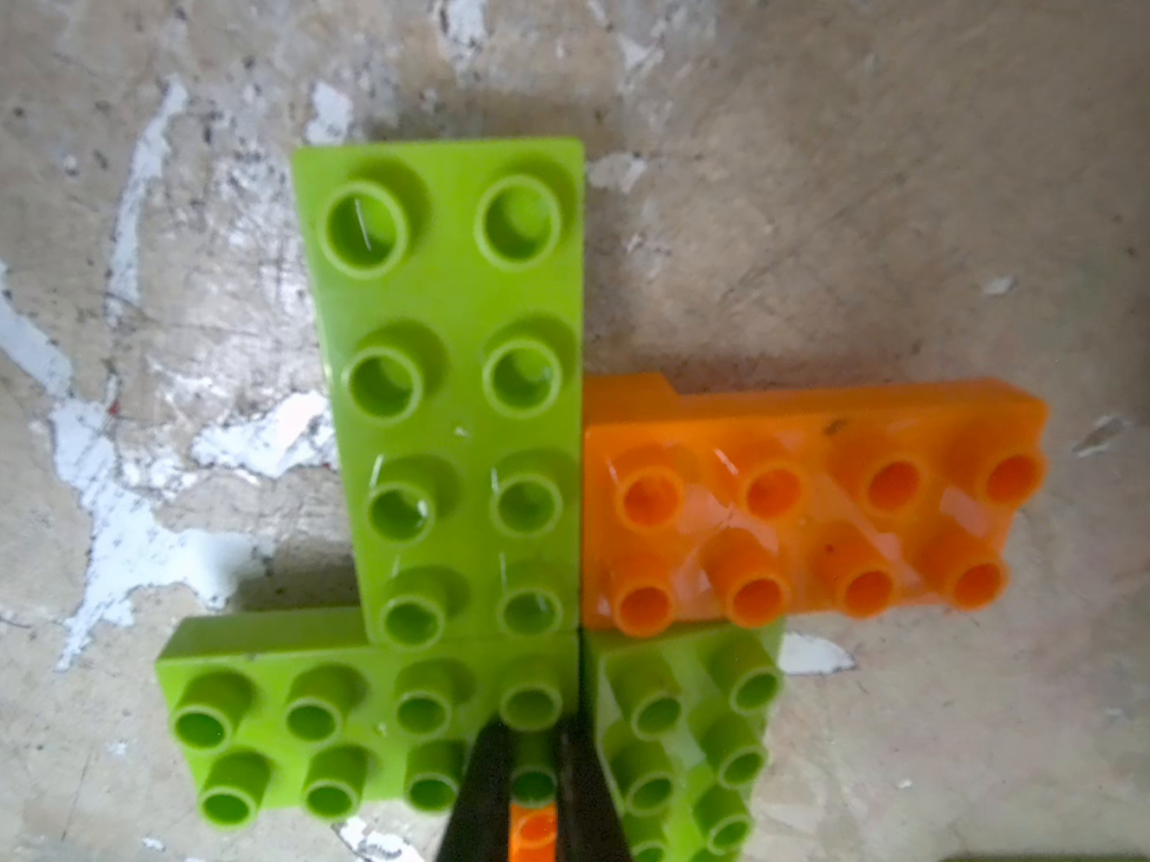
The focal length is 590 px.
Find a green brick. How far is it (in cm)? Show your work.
Position in the image: (443, 228)
Endpoints: (331, 398), (581, 390)
Size in the image = sqrt((581 - 331)^2 + (398 - 390)^2) = 250 px
Real size ≈ 3.0 cm
Depth = focal length * real size / size in the image = 590 * 3.0 / 250 = 7.1 cm
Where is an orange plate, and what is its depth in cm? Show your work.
Position in the image: (766, 506)
Endpoints: (584, 504), (1015, 511)
Size in the image = sqrt((1015 - 584)^2 + (511 - 504)^2) = 431 px
Real size ≈ 6.0 cm
Depth = focal length * real size / size in the image = 590 * 6.0 / 431 = 8.2 cm
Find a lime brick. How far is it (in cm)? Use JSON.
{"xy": [316, 719], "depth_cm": 9.0}
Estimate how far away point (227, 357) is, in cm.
8.8
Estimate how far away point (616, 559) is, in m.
0.082
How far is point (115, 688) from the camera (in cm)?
11.0
